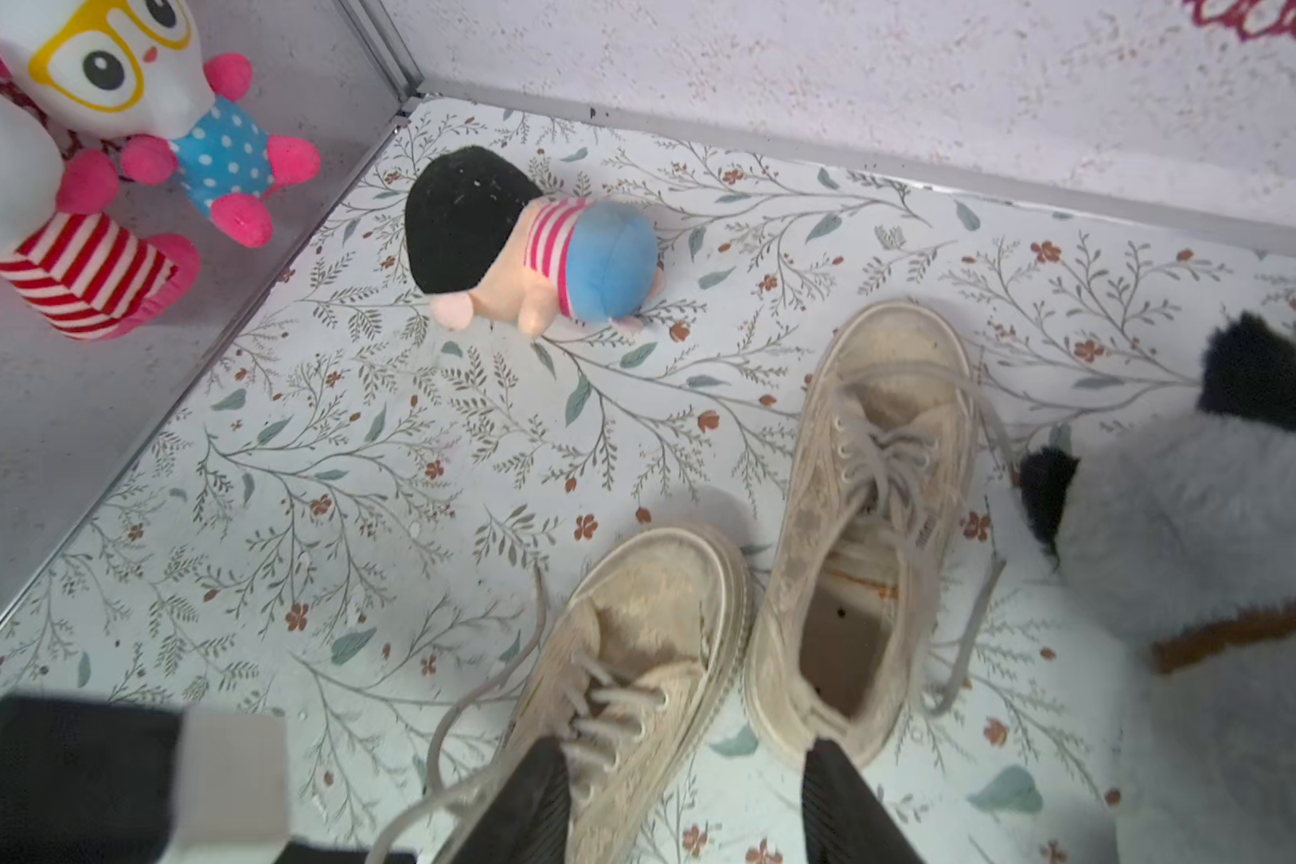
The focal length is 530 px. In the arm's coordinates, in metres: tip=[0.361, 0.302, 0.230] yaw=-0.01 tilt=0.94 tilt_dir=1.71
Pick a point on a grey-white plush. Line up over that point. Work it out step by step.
Grey-white plush: at (1250, 578)
Where the gripper would land: (768, 758)
Offset right in the picture ≈ 0.191 m
Offset up in the picture ≈ 0.060 m
Picture right, in the arm's axes = (cos(yaw), sin(yaw)) = (cos(-0.01), sin(-0.01)) = (1.000, -0.010)
Picture up, in the arm's axes = (-sin(yaw), cos(yaw)) = (0.010, 1.000)
Move = offset right * picture right + offset up * picture up = 0.191 * (1.000, -0.010) + 0.060 * (0.010, 1.000) = (0.192, 0.058) m
New position = tip + move = (0.361, 0.302) + (0.192, 0.058) = (0.553, 0.360) m
Length of the move = sqrt(0.192^2 + 0.058^2) = 0.201 m
Already lined up (within 0.02 m)? 0.201 >= 0.02, so no
